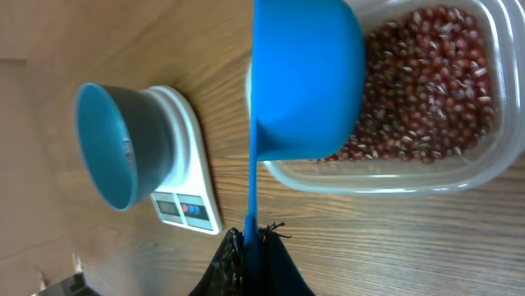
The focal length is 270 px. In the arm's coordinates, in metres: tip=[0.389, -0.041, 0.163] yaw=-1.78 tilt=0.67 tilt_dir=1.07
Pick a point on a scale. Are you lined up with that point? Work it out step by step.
Scale: at (183, 197)
Spot straight below the gripper: (368, 160)
Error right in the picture ≈ -0.261 m
Error up in the picture ≈ -0.113 m
Picture right, in the arm's axes = (cos(yaw), sin(yaw)) = (cos(-1.78), sin(-1.78)) = (-0.208, -0.978)
Picture up, in the arm's axes = (-sin(yaw), cos(yaw)) = (0.978, -0.208)
Move = error right × picture right + error up × picture up = -0.261 × (-0.208, -0.978) + (-0.113) × (0.978, -0.208) = (-0.056, 0.279) m
Target = tip + move = (0.389, -0.041) + (-0.056, 0.279) = (0.333, 0.238) m
Distance to move = √((-0.056)² + 0.279²) = 0.285 m
Lined up (within 0.02 m)? 0.285 ≥ 0.02, so no
